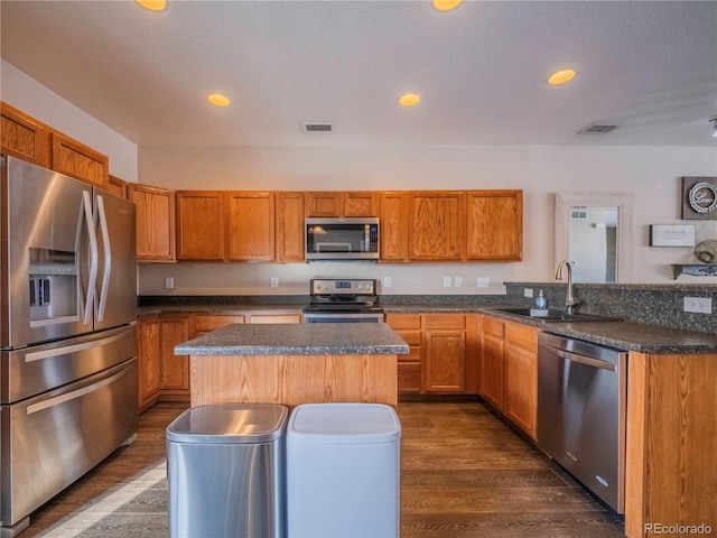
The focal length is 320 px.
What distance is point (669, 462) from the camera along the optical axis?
4.87 ft

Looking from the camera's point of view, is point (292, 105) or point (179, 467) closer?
point (179, 467)

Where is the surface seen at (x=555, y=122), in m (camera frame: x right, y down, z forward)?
(1.92, -1.43, 3.14)

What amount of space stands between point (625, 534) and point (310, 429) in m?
1.72

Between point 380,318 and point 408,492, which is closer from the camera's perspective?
point 408,492

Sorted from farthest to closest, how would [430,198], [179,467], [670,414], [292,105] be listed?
[430,198], [292,105], [670,414], [179,467]

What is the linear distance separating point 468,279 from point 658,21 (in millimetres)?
2485

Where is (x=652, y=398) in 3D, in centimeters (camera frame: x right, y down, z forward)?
(135, 60, 148)

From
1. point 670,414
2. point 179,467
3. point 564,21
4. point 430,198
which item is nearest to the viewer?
point 179,467

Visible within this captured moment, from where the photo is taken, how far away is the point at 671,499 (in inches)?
58.6

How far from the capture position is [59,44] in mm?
2004

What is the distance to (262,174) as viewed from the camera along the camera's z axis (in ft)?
12.2

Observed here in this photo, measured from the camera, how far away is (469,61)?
217 cm

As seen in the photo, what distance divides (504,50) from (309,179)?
2284mm

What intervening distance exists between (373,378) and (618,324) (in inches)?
69.6

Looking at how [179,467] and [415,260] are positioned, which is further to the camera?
[415,260]

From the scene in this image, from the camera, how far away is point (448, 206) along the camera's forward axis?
11.2ft

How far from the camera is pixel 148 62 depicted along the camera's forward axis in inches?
85.0

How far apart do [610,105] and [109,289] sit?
13.8 ft

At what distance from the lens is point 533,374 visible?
2.29 meters

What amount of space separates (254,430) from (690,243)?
5.04 m

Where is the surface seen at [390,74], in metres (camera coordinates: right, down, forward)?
(0.23, -1.39, 2.30)

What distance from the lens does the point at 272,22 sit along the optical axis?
182 centimetres
